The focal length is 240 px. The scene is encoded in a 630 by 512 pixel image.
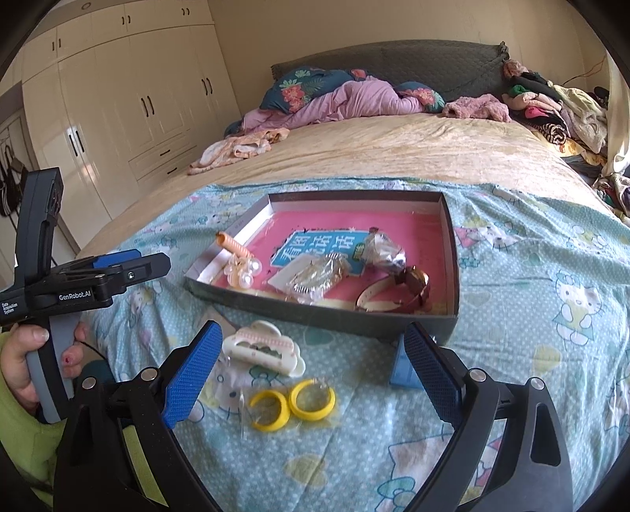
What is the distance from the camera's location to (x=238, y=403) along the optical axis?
18.1 centimetres

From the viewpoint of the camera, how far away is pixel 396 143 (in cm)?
67.3

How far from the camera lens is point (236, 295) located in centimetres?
23.6

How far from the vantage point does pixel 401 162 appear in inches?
21.04

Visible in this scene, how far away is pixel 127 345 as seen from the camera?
26.0cm

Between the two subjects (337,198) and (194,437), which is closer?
(194,437)

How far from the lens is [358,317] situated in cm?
18.7

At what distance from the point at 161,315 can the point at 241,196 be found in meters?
0.361

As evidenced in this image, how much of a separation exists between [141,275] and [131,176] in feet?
7.338

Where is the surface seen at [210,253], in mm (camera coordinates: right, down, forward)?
(-143, -7, 318)

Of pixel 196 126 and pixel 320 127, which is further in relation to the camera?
pixel 196 126

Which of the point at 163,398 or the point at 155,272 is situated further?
the point at 155,272

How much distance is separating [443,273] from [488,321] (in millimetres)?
76

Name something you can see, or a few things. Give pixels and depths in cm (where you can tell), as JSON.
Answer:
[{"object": "crumpled packet", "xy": [384, 246], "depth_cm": 22.6}, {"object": "Hello Kitty sheet", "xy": [532, 284]}, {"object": "clear bow clip", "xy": [240, 274]}, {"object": "watch", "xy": [410, 288], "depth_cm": 22.5}, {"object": "small blue box", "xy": [406, 368]}, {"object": "orange spiral clip", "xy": [234, 244], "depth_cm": 28.5}]

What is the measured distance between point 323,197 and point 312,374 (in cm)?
28.1

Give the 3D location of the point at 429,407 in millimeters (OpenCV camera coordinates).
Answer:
(90, 115, 145)

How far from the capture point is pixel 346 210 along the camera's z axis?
38.2 cm

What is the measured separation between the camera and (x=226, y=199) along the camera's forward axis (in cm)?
56.7
